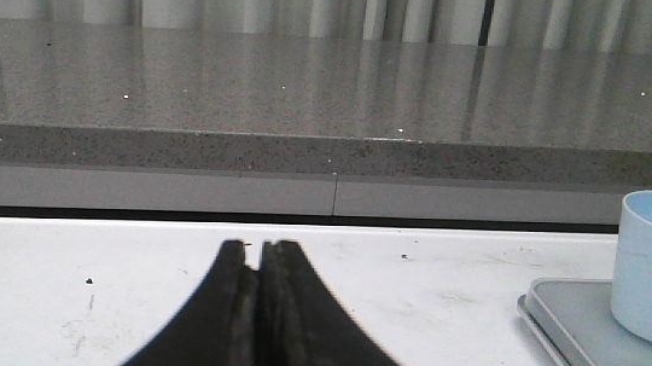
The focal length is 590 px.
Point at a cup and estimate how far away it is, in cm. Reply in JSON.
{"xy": [632, 286], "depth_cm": 38.9}
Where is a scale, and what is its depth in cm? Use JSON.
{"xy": [605, 361], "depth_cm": 37.1}
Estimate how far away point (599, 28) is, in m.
1.208
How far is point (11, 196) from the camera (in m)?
0.584
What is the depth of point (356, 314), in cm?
46.4
